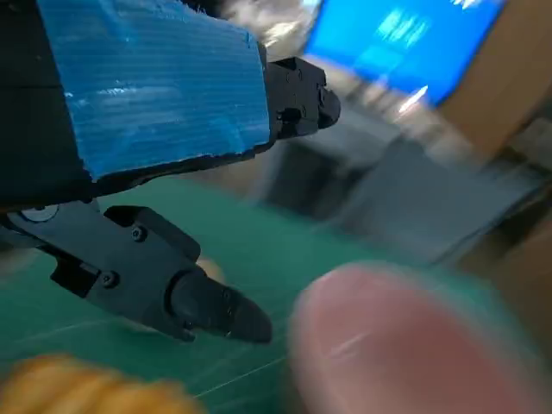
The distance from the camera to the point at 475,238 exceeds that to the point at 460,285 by 63 cm.
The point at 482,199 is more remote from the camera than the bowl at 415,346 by 73 cm.
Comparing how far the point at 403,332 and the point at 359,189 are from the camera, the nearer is the point at 403,332.
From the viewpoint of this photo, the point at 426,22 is 113 cm away.
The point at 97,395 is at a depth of 18 cm.
